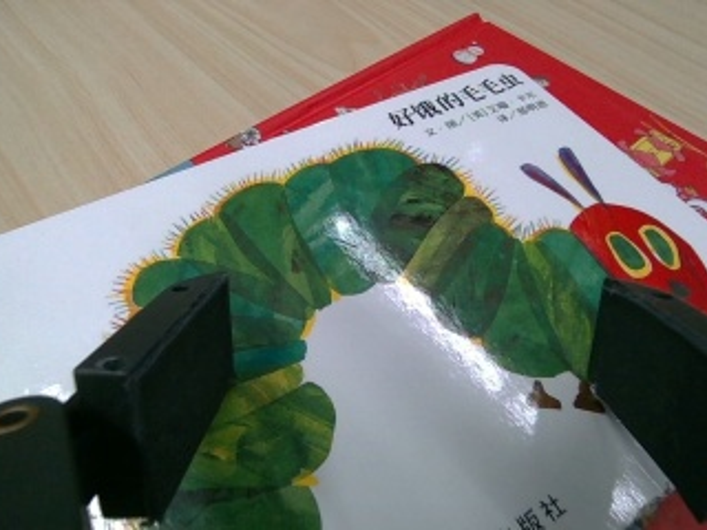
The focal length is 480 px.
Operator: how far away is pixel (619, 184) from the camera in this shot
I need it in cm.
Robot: It's about 14 cm away.
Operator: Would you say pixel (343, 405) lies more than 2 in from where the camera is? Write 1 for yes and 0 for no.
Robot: 1
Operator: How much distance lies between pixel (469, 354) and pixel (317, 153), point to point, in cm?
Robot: Close to 7 cm.
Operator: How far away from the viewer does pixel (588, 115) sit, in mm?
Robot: It's roughly 168 mm from the lens.
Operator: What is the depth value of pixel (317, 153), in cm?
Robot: 14 cm.
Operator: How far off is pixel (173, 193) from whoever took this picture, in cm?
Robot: Maybe 13 cm.
